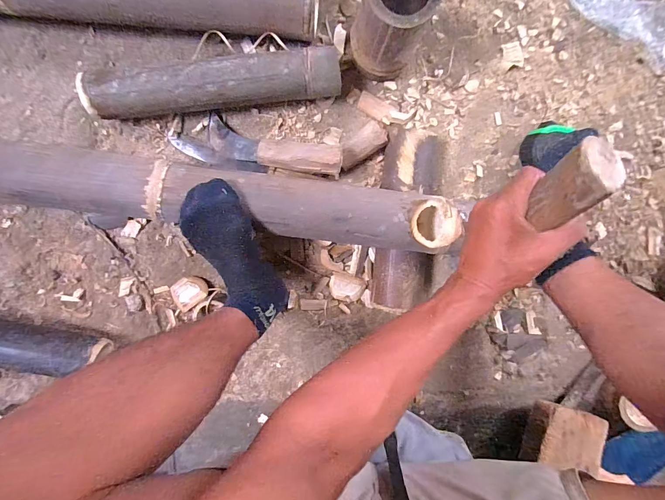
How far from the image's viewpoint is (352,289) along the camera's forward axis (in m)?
0.58

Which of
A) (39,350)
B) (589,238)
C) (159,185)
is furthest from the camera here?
(589,238)

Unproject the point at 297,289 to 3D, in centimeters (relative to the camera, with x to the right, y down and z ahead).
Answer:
(-5.9, 6.7, 57.7)

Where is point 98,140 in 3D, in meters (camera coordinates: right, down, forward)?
(-0.366, -0.170, 0.535)

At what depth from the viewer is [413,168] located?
1.665ft

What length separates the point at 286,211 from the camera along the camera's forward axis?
0.46 metres

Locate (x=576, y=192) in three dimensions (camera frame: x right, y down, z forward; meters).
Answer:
(0.200, -0.047, 0.281)

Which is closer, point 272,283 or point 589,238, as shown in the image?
point 272,283

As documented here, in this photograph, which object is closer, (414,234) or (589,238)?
(414,234)

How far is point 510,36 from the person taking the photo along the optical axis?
553 mm

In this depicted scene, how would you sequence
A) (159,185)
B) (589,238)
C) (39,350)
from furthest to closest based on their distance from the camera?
(589,238)
(39,350)
(159,185)

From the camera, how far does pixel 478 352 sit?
0.59m

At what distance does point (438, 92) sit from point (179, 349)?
0.52m

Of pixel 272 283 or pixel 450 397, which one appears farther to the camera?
pixel 450 397

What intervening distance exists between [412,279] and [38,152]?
23.47 inches

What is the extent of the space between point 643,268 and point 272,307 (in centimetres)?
63.2

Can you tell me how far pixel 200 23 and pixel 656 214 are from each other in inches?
30.99

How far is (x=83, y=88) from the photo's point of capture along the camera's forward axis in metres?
0.47

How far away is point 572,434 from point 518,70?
58.2 cm

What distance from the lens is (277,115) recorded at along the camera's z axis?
548mm

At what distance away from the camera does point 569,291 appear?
0.41 meters

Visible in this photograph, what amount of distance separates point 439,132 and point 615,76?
1.013 ft

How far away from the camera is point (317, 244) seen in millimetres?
563
